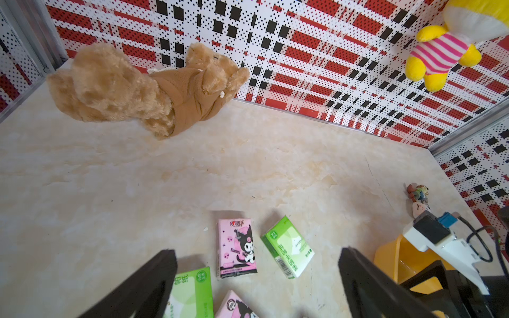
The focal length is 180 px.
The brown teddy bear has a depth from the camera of 19.0 cm.
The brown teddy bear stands 16.6 cm high.
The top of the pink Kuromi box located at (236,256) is 2.9 cm above the work surface.
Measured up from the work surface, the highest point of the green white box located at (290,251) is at 3.0 cm.
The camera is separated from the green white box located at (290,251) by 27.7 cm.
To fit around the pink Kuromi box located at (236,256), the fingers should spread 5.2 cm.
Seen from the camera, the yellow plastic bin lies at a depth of 35.8 cm.
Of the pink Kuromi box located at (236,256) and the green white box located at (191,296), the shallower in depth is the green white box.
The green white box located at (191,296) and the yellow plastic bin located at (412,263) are 42.0 cm apart.
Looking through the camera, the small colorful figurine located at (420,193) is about 47.8 cm away.
